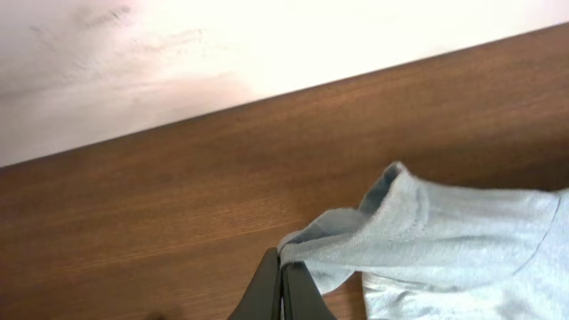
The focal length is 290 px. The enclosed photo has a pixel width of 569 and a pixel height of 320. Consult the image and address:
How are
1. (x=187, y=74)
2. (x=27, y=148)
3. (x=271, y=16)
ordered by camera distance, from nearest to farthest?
1. (x=271, y=16)
2. (x=187, y=74)
3. (x=27, y=148)

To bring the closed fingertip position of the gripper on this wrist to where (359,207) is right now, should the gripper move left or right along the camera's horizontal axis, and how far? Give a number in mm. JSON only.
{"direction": "right", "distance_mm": 77}

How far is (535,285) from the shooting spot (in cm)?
27.1

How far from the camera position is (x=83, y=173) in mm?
343

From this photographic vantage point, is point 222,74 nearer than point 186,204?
Yes

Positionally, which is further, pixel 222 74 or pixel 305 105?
pixel 305 105

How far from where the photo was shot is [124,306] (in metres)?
0.30

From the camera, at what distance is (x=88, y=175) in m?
0.34

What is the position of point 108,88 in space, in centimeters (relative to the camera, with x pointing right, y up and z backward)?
(-15.9, 6.5, -25.8)

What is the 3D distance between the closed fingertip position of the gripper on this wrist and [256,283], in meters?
0.03

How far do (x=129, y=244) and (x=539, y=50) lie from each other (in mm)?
517

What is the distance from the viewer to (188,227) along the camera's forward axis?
0.32m

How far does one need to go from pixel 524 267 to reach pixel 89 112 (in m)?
0.45

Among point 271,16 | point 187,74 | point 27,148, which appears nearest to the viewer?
point 271,16

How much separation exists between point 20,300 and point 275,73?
0.37 metres

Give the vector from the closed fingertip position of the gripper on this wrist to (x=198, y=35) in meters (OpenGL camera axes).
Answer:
(-0.066, 0.130, -0.126)

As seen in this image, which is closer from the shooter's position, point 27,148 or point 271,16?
point 271,16

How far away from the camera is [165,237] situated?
1.044ft

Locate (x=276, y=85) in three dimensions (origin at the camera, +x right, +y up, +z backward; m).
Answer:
(-0.011, 0.083, -0.322)

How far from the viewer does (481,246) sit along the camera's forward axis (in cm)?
27.1

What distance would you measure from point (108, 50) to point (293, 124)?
19.1 cm

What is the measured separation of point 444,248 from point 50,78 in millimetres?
371

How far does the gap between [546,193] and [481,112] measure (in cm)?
10.2

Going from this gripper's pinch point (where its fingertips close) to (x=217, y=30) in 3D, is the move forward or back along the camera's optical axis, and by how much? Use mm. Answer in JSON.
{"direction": "forward", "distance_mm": 127}

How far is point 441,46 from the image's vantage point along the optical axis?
323 mm

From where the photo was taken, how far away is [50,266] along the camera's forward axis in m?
0.32

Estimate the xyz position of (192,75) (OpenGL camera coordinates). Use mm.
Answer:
(-87, 80, -269)
